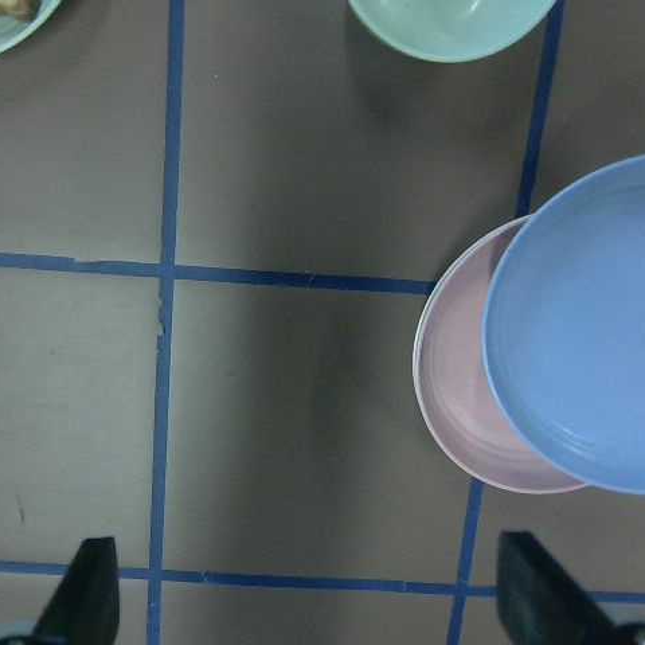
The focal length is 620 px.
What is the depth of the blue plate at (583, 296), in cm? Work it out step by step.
Physical span ≈ 20.9 cm
Opposite edges: (582, 179), (582, 479)
Span in pixels = 479 − 179 = 300 px
Distance = focal length × physical span / span in pixels = 620 × 20.9 / 300 = 43.2 cm
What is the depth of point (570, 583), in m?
0.12
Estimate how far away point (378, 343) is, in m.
0.45
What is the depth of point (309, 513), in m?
0.48
